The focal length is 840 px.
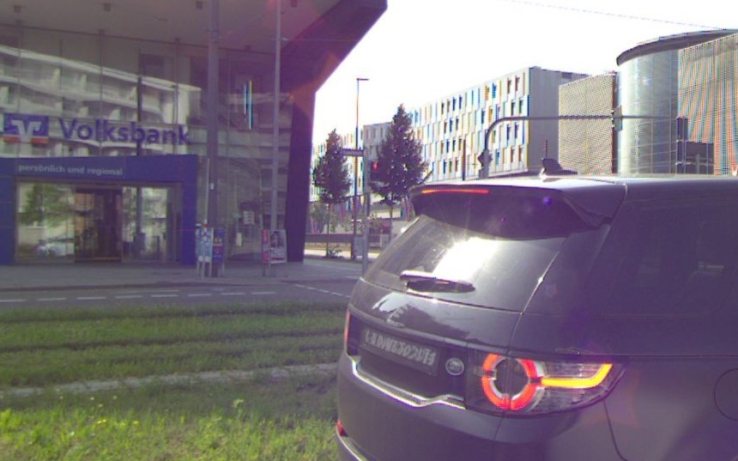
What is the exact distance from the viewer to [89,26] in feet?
109

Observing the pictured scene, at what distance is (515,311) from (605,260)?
0.94ft

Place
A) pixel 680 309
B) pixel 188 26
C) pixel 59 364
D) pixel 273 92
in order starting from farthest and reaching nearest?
pixel 188 26, pixel 273 92, pixel 59 364, pixel 680 309

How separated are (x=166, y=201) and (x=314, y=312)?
2478 centimetres

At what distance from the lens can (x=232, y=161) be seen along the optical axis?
40.2 meters

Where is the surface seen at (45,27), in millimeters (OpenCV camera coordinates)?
(-11772, -7231, 33410)

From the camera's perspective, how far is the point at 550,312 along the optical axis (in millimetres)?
2276

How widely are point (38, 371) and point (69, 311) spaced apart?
6028 millimetres

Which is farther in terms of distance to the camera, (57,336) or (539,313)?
(57,336)

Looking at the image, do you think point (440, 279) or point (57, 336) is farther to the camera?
point (57, 336)

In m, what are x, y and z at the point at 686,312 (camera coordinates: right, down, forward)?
(0.91, 0.23, 2.33)

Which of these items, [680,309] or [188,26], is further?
[188,26]

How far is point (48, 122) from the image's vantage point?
33.0 metres

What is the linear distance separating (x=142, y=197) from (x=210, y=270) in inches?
636

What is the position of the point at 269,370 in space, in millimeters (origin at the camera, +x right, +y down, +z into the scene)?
(-883, 1238, 8031)

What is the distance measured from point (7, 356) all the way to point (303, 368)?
3.08 m

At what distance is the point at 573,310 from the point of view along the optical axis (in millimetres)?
2280

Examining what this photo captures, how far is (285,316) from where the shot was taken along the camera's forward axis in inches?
472

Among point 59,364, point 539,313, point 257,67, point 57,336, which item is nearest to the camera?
point 539,313

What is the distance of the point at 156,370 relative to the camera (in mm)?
8216

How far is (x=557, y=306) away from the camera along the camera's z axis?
2.27 meters

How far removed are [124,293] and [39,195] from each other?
17.2 m

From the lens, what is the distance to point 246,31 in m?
32.9
